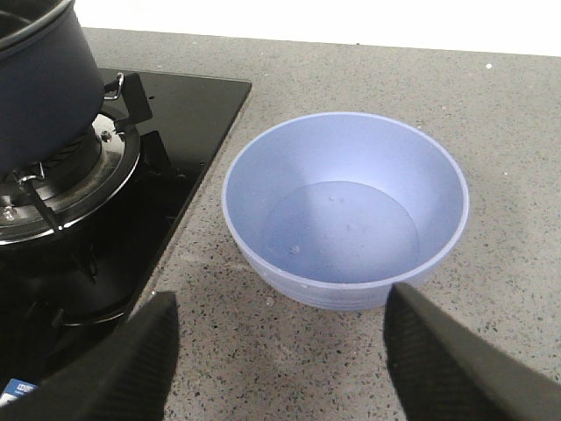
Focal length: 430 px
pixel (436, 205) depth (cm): 28
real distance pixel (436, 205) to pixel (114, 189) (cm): 26
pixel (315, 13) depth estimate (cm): 52
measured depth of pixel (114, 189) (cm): 37
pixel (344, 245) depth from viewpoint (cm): 31
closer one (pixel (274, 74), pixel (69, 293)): pixel (69, 293)
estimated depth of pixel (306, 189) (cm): 34
